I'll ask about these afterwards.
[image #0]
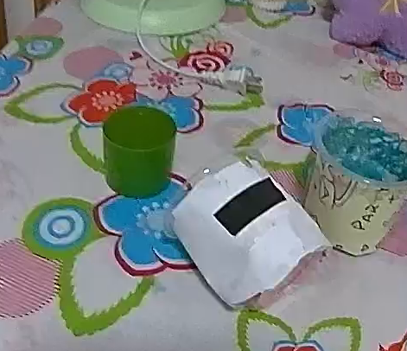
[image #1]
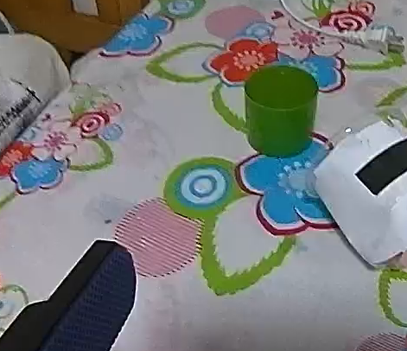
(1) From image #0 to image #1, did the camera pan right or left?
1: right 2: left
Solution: 2
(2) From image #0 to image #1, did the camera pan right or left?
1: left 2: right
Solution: 1
